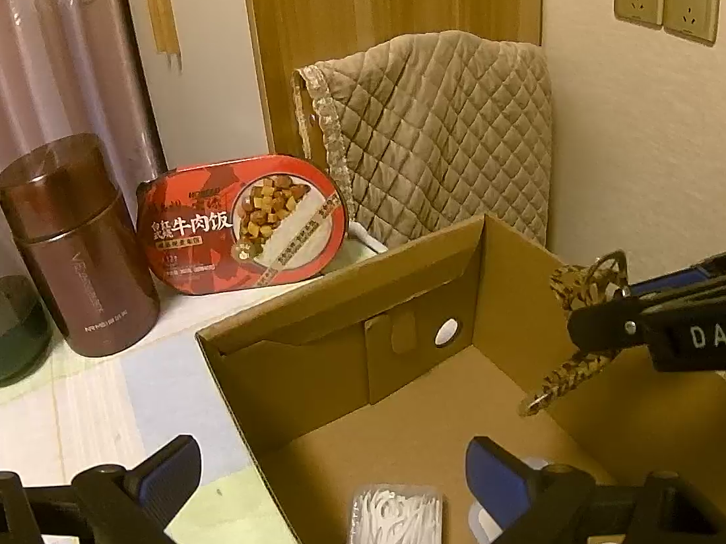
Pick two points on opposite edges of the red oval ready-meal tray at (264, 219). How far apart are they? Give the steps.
Physical span ≈ 12.8 cm
Edges: (234, 161), (250, 287)
Span in the image = √((250 − 234)² + (287 − 161)²) = 127 px
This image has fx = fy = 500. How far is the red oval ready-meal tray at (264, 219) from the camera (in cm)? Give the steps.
Distance from the camera = focal length × physical span ÷ span in the image = 500 × 12.8 ÷ 127 = 50.4 cm
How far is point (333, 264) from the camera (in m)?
0.51
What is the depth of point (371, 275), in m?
0.30
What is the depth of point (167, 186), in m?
0.45
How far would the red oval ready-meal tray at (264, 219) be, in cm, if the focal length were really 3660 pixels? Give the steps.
Distance from the camera = focal length × physical span ÷ span in the image = 3660 × 12.8 ÷ 127 = 368.9 cm
